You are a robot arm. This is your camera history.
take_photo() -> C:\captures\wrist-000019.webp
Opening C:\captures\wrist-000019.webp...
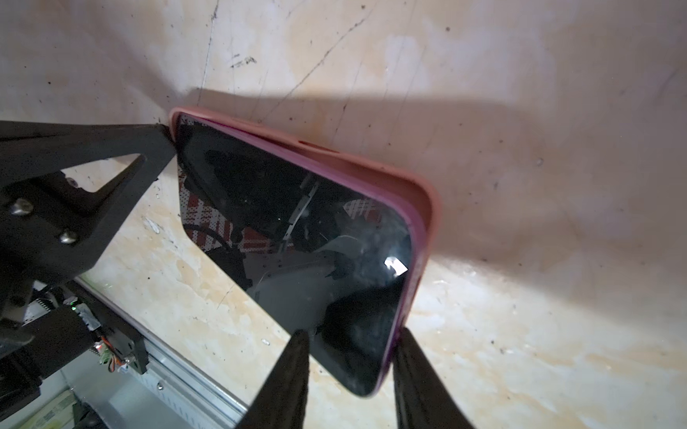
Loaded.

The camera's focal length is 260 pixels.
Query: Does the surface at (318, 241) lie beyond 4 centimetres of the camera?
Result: yes
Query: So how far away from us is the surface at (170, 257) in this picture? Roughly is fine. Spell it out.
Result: twenty-two centimetres
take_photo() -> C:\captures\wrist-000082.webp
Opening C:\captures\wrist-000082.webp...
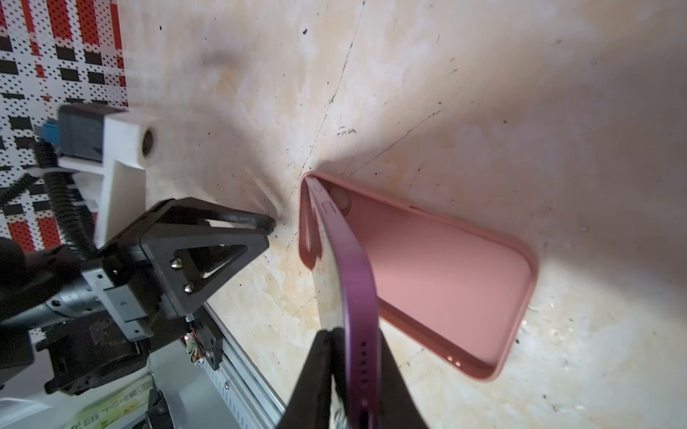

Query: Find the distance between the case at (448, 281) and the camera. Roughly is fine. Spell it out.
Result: fourteen centimetres
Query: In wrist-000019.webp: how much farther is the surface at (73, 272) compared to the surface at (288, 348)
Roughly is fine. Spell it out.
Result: six centimetres
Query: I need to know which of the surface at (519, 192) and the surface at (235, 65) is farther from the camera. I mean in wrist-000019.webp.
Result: the surface at (235, 65)
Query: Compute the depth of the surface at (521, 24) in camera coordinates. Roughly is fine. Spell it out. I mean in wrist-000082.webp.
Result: ten centimetres
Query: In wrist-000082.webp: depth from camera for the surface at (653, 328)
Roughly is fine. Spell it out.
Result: ten centimetres
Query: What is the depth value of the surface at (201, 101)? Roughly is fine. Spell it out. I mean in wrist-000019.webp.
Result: fourteen centimetres
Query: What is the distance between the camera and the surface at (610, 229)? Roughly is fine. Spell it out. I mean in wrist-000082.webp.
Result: ten centimetres
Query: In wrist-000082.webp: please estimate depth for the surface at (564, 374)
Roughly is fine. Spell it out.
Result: twelve centimetres
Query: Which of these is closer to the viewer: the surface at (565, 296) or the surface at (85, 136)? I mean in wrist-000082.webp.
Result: the surface at (565, 296)
